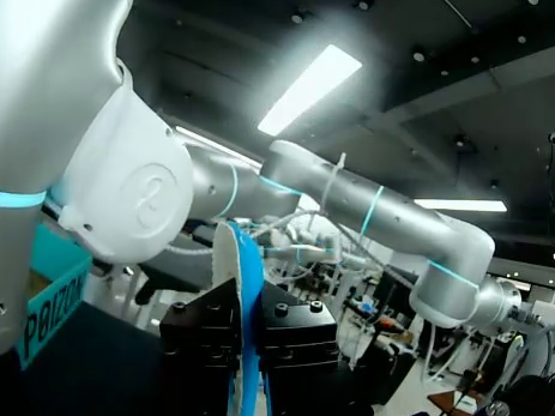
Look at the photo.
Input: please estimate depth for the surface at (224, 121)
Give it in centimetres.
Output: about 426 cm
Input: Distance of the surface at (388, 4) from the lens (centimetres)?
Output: about 131 cm
Input: What's the straight distance from the surface at (388, 4) over to the surface at (309, 4) (centimetres)?
Output: about 67 cm
Input: In terms of distance from the camera, does the surface at (60, 253) exceed the surface at (144, 85)? Write 1 for yes and 0 for no.
Output: 0
